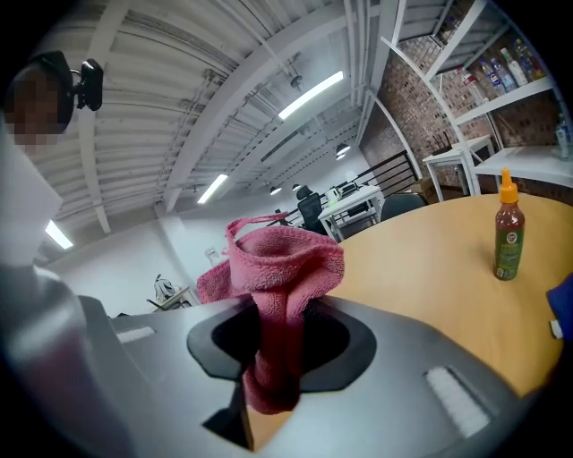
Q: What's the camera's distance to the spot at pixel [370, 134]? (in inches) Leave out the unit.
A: 144.6
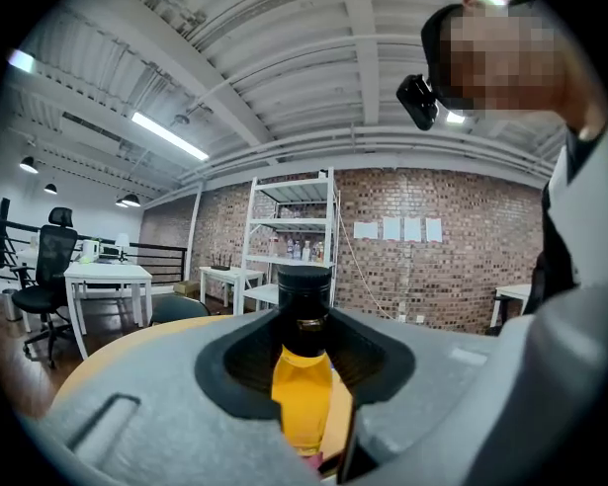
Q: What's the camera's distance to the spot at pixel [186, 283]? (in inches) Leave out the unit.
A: 98.3
